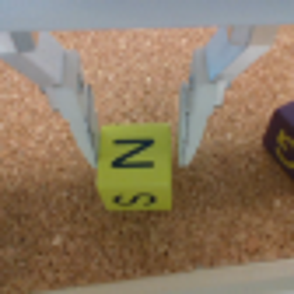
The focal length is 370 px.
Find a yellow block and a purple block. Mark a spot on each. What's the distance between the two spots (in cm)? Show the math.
Yellow block: pixel (138, 169), depth ~ 17.2 cm
Purple block: pixel (281, 134), depth ~ 18.9 cm
Offset across the image ~ 7.5 cm
Depth offset = 18.9 - 17.2 = 1.7 cm
Total distance = sqrt(offset across the image**2 + depth offset**2) = sqrt(7.5**2 + 1.7**2) = 7.7 cm
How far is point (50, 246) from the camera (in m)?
0.191
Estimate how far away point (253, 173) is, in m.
0.204
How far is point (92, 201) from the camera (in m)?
0.202
